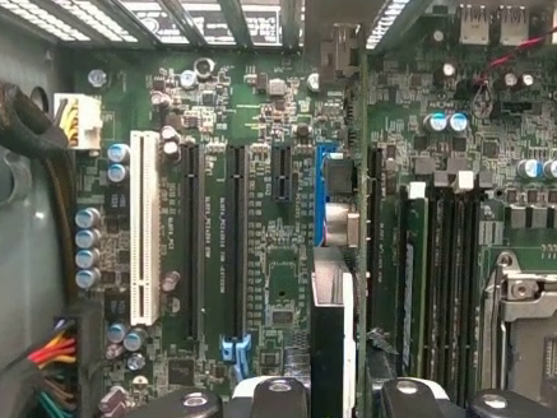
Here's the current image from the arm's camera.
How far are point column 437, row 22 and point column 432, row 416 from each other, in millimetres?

About 179 millimetres, straight-line.

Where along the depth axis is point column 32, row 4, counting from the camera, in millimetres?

It's 169 millimetres away.

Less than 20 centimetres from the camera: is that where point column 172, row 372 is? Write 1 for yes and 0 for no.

0

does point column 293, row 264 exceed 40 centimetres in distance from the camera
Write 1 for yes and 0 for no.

0

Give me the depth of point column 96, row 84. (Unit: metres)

Its depth is about 0.232 metres.

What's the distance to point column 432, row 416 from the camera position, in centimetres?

Maybe 9.6 centimetres.

